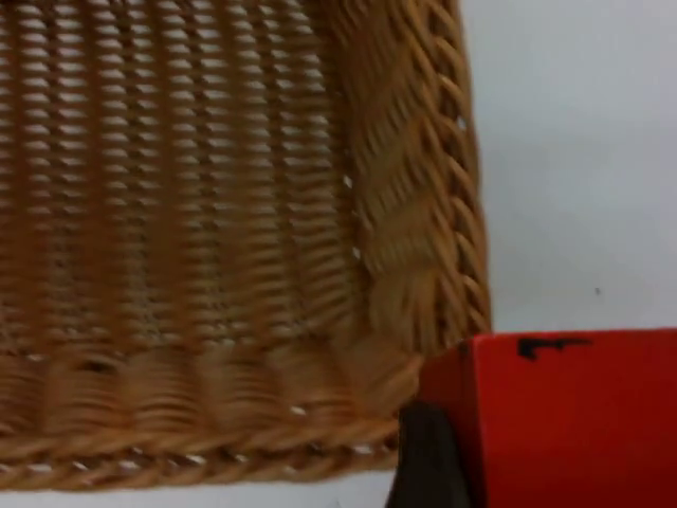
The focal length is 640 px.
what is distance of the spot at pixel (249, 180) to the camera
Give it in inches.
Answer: 14.2 inches from the camera.
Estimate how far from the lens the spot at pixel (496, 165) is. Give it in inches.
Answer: Maybe 15.9 inches.
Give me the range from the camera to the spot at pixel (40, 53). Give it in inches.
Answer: Approximately 13.9 inches.
